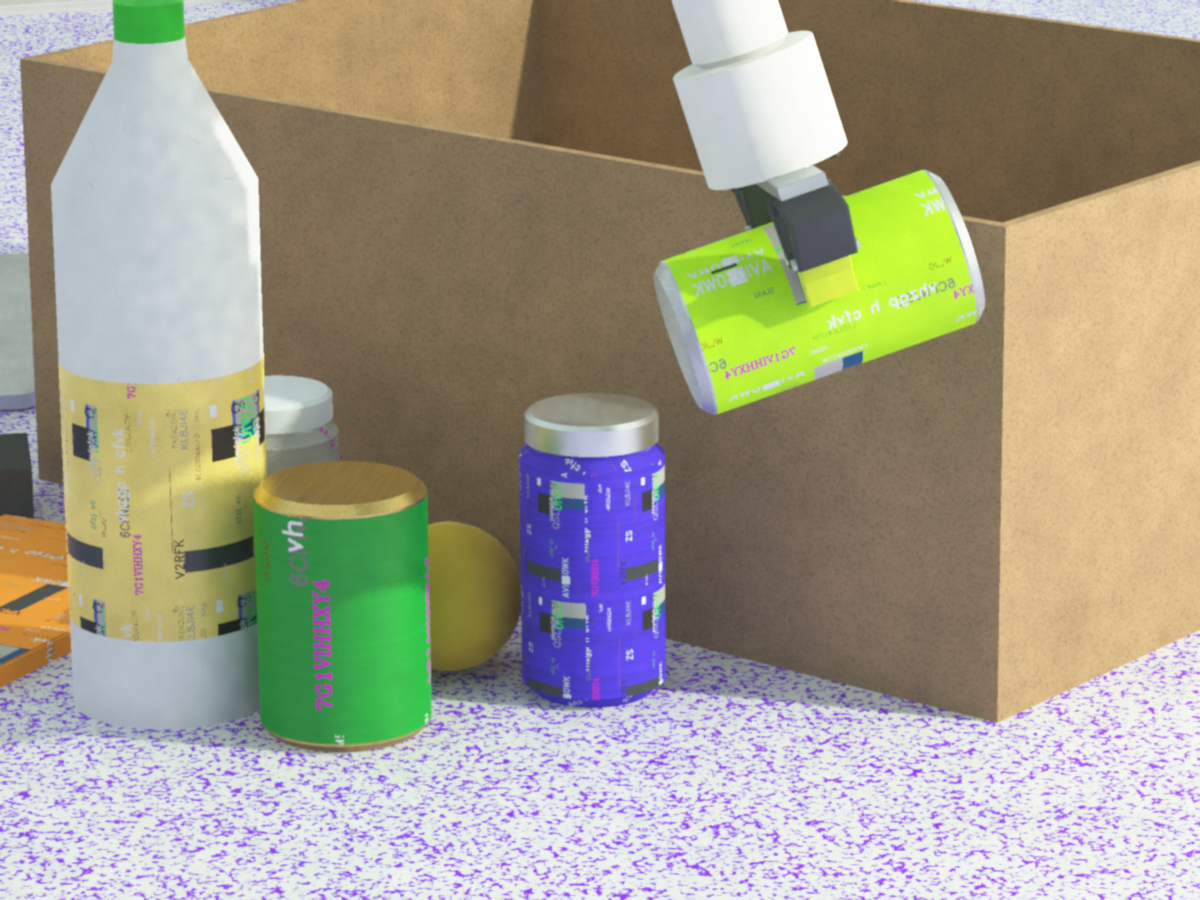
How far apart are the ball at column 469, row 596 and the can at column 788, row 342 in real space, point to point?
a) 0.25 m b) 0.84 m c) 0.46 m
Answer: a) 0.25 m
Tell me the distance from the viewpoint to the ball at column 469, row 596.
a) 1.07 m b) 1.97 m
Answer: b) 1.97 m
Camera distance of point column 1176, row 515?
a) 7.76 m b) 1.03 m c) 2.02 m d) 3.96 m
Answer: c) 2.02 m
From this vantage point, how far off is the can at column 788, row 342?
a) 1.01 m b) 0.57 m c) 1.79 m
Answer: c) 1.79 m
Estimate the distance between the camera and the jar at column 592, row 550.
a) 5.62 m b) 3.29 m c) 9.61 m d) 1.93 m
Answer: d) 1.93 m
Estimate depth: point column 119, row 462.
a) 0.87 m b) 1.90 m
Answer: b) 1.90 m
Determine the distance from the jar at column 592, row 550 to point column 119, row 462.
a) 0.21 m b) 0.12 m
Answer: a) 0.21 m
